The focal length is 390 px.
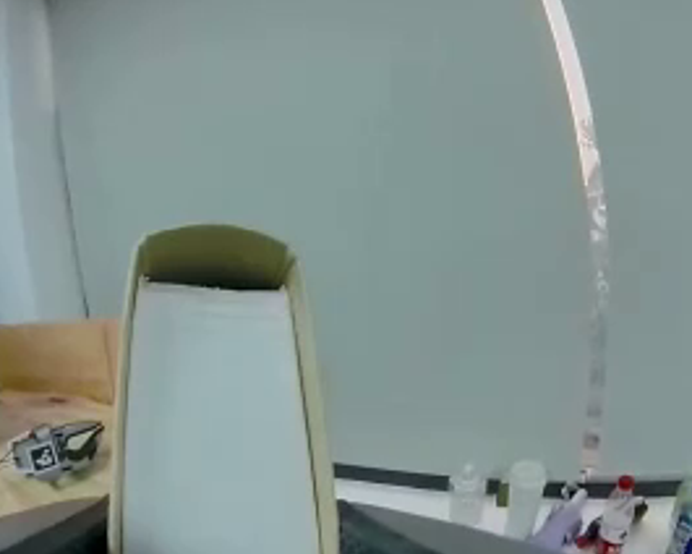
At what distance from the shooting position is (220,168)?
3.570 ft

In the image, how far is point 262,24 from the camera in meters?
1.00

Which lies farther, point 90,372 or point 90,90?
point 90,90

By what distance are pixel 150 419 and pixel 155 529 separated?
0.03 metres

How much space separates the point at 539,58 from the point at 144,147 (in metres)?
1.13

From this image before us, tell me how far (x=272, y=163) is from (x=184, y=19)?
1.917 ft

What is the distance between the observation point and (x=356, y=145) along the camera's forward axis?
97.7 centimetres

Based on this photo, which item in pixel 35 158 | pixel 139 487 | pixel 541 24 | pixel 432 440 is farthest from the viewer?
pixel 35 158

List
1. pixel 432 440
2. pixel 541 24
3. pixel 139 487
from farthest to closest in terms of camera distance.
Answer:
pixel 432 440 > pixel 541 24 > pixel 139 487

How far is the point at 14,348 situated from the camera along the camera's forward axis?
1.13 m

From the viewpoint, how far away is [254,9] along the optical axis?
1000 mm

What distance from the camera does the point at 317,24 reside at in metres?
0.96

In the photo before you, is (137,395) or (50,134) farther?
(50,134)

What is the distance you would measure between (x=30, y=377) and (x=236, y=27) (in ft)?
4.60

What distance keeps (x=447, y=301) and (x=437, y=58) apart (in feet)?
1.85

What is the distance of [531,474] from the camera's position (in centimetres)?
85.2

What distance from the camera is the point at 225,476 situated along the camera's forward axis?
9.1cm

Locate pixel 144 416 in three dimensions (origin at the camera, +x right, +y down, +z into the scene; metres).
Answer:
(-0.051, 0.037, 0.090)

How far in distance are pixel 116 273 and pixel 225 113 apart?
694 mm

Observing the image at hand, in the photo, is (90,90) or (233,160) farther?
(90,90)

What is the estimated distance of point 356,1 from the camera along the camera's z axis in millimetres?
927

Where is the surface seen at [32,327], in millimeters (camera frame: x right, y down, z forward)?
(-1096, 170, 1097)

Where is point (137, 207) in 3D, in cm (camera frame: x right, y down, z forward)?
(-68.9, -24.8, 119.4)
